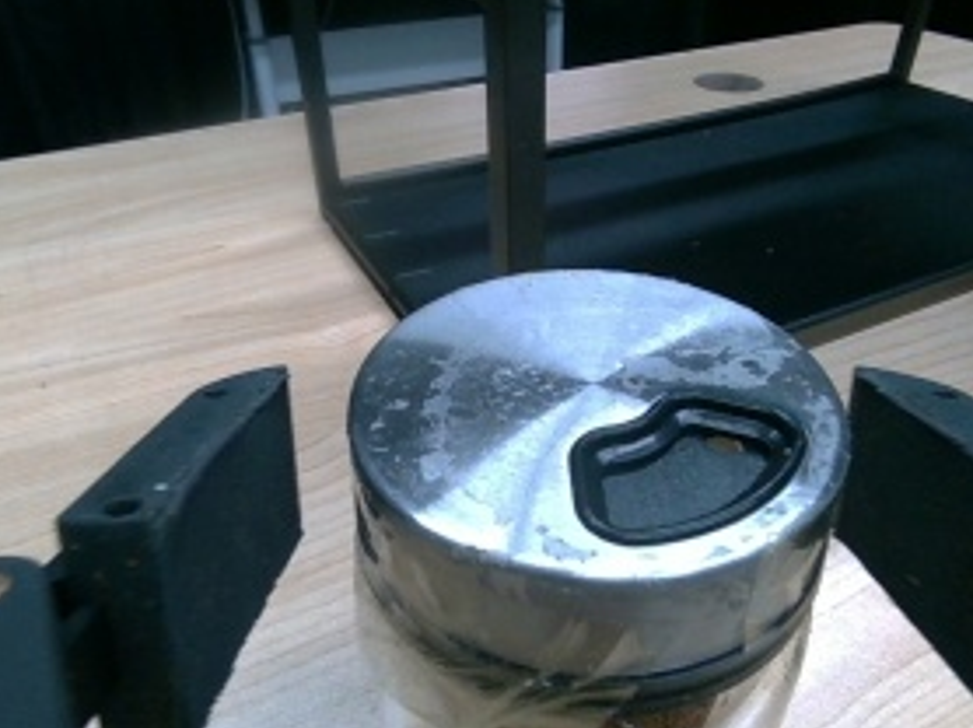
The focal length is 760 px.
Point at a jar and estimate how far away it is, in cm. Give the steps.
Position in the image: (596, 425)
Edge pixels: (358, 530), (827, 530)
Size in pixels = 827 − 358 = 469 px
Actual size ≈ 4.9 cm
Depth = focal length × actual size ÷ size in pixels = 760 × 4.9 ÷ 469 = 7.9 cm
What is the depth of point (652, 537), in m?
0.071
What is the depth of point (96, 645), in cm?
6.7
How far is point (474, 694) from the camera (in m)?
0.080
